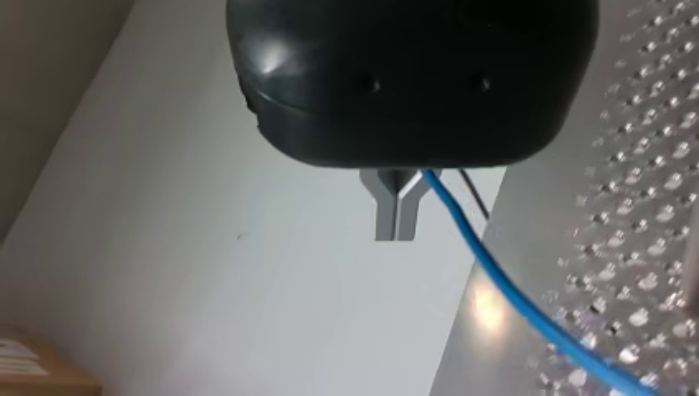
- Give me the range from the camera to the point at (319, 281).
A: 1.2 m
B: 4.9 m
C: 9.9 m
D: 2.4 m
- A
- Say the depth of the point at (327, 370).
A: 1.1 m
B: 2.1 m
C: 0.6 m
- A
- How much distance separates the camera from the point at (152, 235)?
A: 0.2 m
B: 1.6 m
C: 0.4 m
D: 0.8 m
- B
- I want to know how far the point at (27, 50) is from the camera.
A: 1.9 m
B: 3.0 m
- A
- Which of the point at (17, 126) or the point at (314, 228) is the shorter distance from the camera?
A: the point at (17, 126)
B: the point at (314, 228)
- B
- How far is the point at (140, 342) located from the point at (314, 228)?
A: 0.3 m
B: 0.6 m
- B
- How far away does the point at (140, 342) sit from the point where this was shot?
A: 2.6 m
B: 0.8 m
C: 1.4 m
- C
